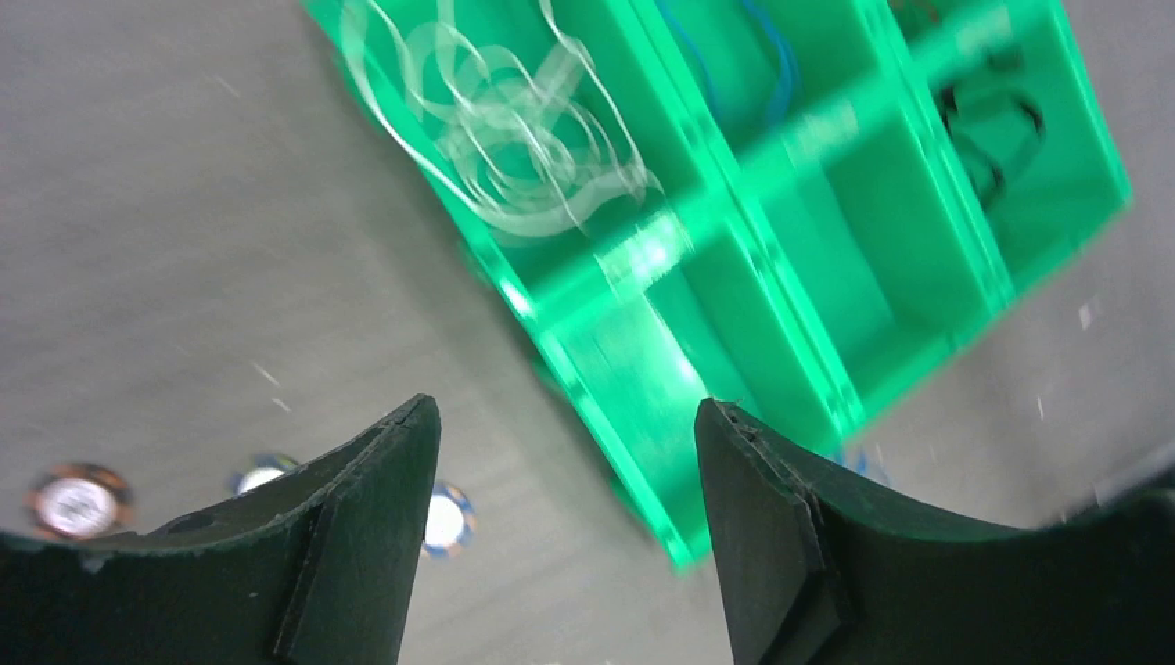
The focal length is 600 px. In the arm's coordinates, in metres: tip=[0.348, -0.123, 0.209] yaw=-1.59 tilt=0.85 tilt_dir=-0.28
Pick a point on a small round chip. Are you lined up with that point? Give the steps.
Small round chip: pixel (451, 525)
Spot straight below the gripper: (477, 346)
Offset right in the picture ≈ -0.016 m
Offset up in the picture ≈ -0.103 m
Picture right, in the arm's axes = (cos(yaw), sin(yaw)) = (cos(-1.59), sin(-1.59)) = (-0.019, -1.000)
Picture up, in the arm's axes = (-sin(yaw), cos(yaw)) = (1.000, -0.019)
Move = offset right × picture right + offset up × picture up = -0.016 × (-0.019, -1.000) + (-0.103) × (1.000, -0.019) = (-0.103, 0.018) m
New position = tip + move = (0.348, -0.123) + (-0.103, 0.018) = (0.245, -0.105) m
Length of the move = √((-0.103)² + 0.018²) = 0.105 m
Lined up (within 0.02 m)? 0.105 ≥ 0.02, so no
